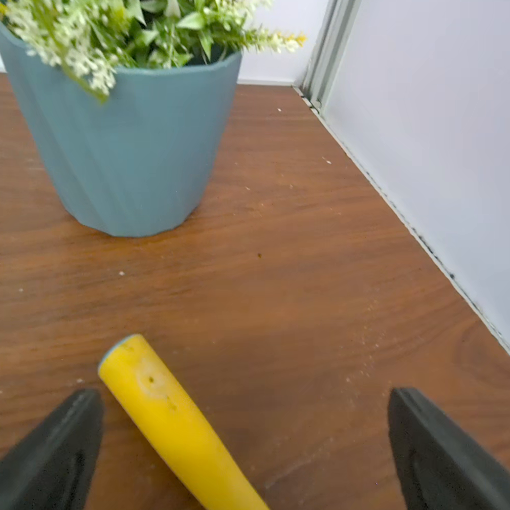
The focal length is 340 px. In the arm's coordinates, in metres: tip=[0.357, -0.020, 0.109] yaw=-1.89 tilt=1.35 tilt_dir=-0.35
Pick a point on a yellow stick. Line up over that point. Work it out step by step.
Yellow stick: at (149, 393)
Where the gripper would land: (198, 491)
Error right in the picture ~ -0.026 m
Error up in the picture ~ 0.030 m
Picture right, in the arm's axes = (cos(yaw), sin(yaw)) = (cos(-1.89), sin(-1.89)) = (-0.314, -0.949)
Picture up, in the arm's axes = (-sin(yaw), cos(yaw)) = (0.949, -0.314)
Move = error right * picture right + error up * picture up = -0.026 * (-0.314, -0.949) + 0.030 * (0.949, -0.314) = (0.037, 0.015) m
Goal = tip + move = (0.357, -0.020) + (0.037, 0.015) = (0.394, -0.005) m
Length of the move = sqrt(0.037**2 + 0.015**2) = 0.040 m
Lined up before moving (within 0.02 m)? 0.040 >= 0.02, so no
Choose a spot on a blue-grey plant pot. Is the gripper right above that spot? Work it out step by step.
Blue-grey plant pot: at (129, 152)
Where the gripper would land: (198, 491)
Error right in the picture ~ -0.056 m
Error up in the picture ~ 0.122 m
Picture right, in the arm's axes = (cos(yaw), sin(yaw)) = (cos(-1.89), sin(-1.89)) = (-0.314, -0.949)
Picture up, in the arm's axes = (-sin(yaw), cos(yaw)) = (0.949, -0.314)
Move = error right * picture right + error up * picture up = -0.056 * (-0.314, -0.949) + 0.122 * (0.949, -0.314) = (0.133, 0.015) m
Goal = tip + move = (0.357, -0.020) + (0.133, 0.015) = (0.490, -0.005) m
Length of the move = sqrt(0.133**2 + 0.015**2) = 0.134 m
Lined up (within 0.02 m)? 0.134 >= 0.02, so no
